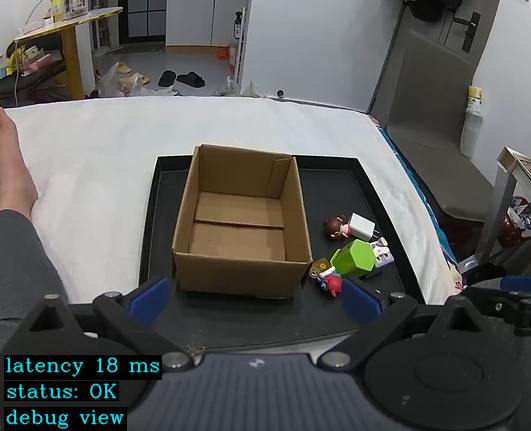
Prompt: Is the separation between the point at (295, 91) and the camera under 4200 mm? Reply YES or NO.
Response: YES

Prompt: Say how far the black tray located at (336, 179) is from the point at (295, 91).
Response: 1338 mm

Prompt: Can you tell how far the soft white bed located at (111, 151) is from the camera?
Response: 539 mm

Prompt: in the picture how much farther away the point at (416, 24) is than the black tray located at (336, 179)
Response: 555 mm

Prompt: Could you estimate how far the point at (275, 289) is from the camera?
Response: 326 mm

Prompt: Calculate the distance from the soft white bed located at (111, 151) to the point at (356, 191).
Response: 541 mm

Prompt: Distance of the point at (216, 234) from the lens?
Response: 411 mm

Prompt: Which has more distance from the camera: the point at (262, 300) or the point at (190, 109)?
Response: the point at (190, 109)

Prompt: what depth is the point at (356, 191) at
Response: 544 mm

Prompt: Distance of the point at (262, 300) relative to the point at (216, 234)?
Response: 123 mm

